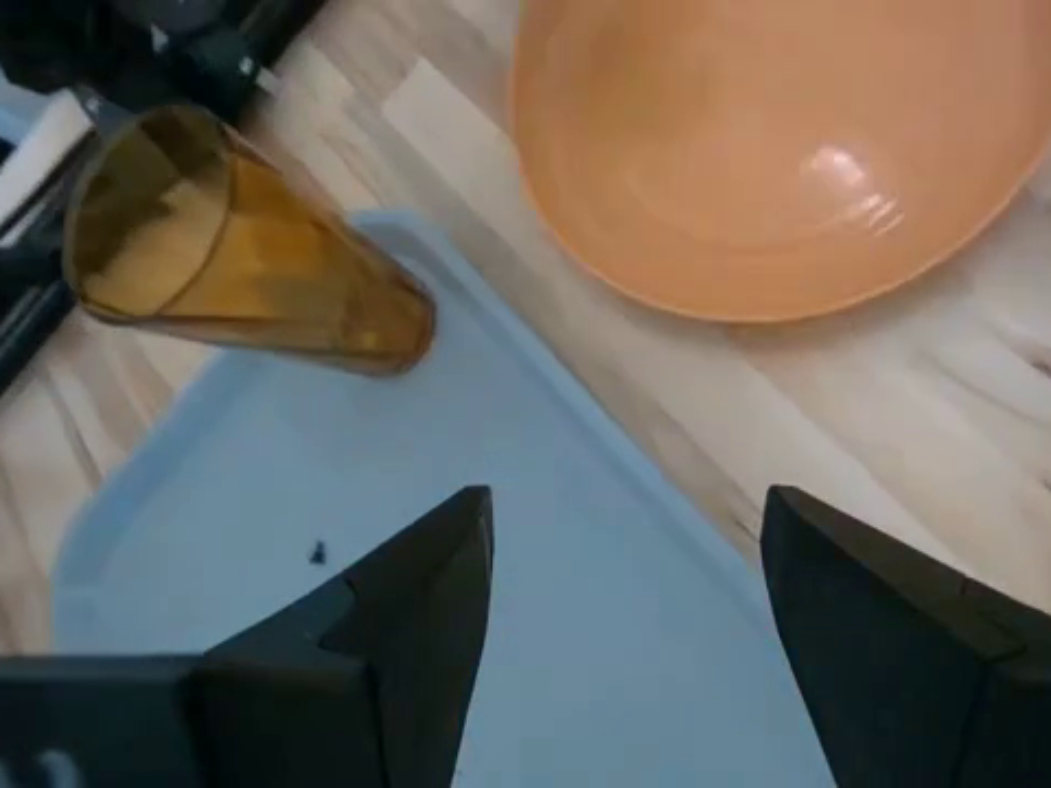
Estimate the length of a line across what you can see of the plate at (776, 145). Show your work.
Real size ~ 23.4 cm
Edge pixels: (522, 160), (1041, 160)
Size in the image = 1041 - 522 = 519 px
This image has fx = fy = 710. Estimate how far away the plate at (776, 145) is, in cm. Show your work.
Depth = focal length * real size / size in the image = 710 * 23.4 / 519 = 32.0 cm
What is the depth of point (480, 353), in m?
0.389
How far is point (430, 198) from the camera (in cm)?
42.6
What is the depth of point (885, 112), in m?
0.332
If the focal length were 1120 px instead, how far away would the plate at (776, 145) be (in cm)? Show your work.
Depth = focal length * real size / size in the image = 1120 * 23.4 / 519 = 50.5 cm
